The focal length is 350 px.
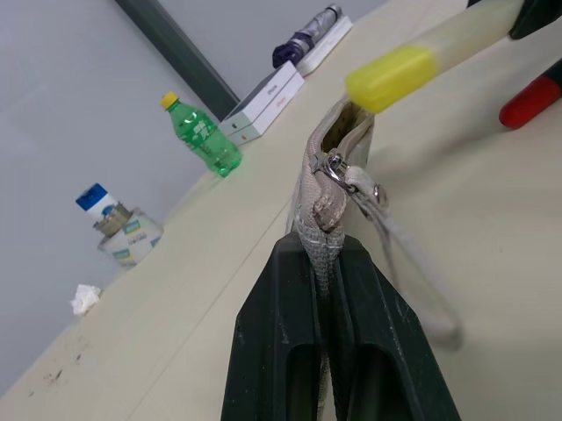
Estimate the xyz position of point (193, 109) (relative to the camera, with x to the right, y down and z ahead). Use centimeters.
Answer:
(-13.4, -16.1, 53.8)

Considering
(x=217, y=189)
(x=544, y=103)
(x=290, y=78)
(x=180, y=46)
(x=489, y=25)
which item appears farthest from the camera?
(x=180, y=46)

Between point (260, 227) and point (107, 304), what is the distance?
29.7 cm

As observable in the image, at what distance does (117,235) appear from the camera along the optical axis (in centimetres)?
53.3

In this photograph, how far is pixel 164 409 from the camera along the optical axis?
0.784 ft

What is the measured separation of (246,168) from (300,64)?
0.943 feet

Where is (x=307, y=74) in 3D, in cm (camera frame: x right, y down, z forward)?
(5.6, -27.6, 69.3)

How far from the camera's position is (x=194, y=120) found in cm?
53.0

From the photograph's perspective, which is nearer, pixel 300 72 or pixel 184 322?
pixel 184 322

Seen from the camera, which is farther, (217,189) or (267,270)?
(217,189)

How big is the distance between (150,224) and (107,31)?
588 millimetres

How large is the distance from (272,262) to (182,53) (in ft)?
3.17

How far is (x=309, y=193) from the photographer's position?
0.08m

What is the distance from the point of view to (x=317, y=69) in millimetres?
679

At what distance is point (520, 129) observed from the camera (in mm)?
212

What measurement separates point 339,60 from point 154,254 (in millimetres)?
462

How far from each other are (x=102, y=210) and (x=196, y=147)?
17.3cm

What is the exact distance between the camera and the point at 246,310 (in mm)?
67

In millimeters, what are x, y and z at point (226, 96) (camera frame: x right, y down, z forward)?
(-146, -323, 958)

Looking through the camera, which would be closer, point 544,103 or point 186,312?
point 544,103

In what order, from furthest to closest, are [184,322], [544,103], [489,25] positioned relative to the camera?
[184,322], [544,103], [489,25]

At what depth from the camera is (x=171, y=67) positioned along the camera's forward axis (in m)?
0.94

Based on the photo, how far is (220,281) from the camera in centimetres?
33.0
